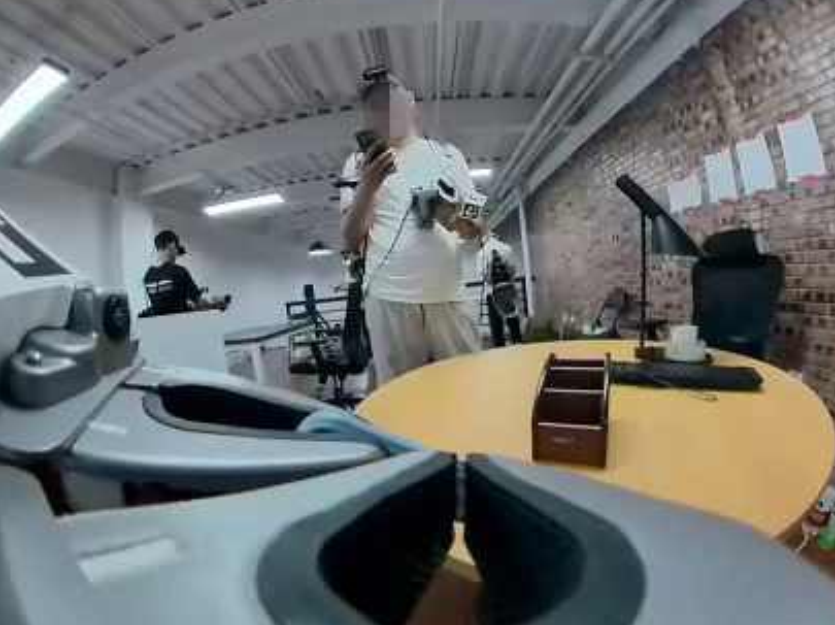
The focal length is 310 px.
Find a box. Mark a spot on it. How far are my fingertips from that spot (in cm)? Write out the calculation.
Where the fingertips would meet: pixel (439, 444), depth ≈ 10.7 cm
Box: pixel (570, 409), depth ≈ 42.3 cm
Ahead = object depth - fingertip depth = 42.3 - 10.7 = 31.6 cm
Right of the fingertips ≈ 16.9 cm
Down from the fingertips ≈ 10.9 cm
Straight-line distance = sqrt(ahead^2 + right^2 + down^2) = sqrt(31.6^2 + 16.9^2 + 10.9^2) = 37.5 cm
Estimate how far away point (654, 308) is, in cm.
231.1
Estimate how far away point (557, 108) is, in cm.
270.9
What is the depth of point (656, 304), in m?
2.28
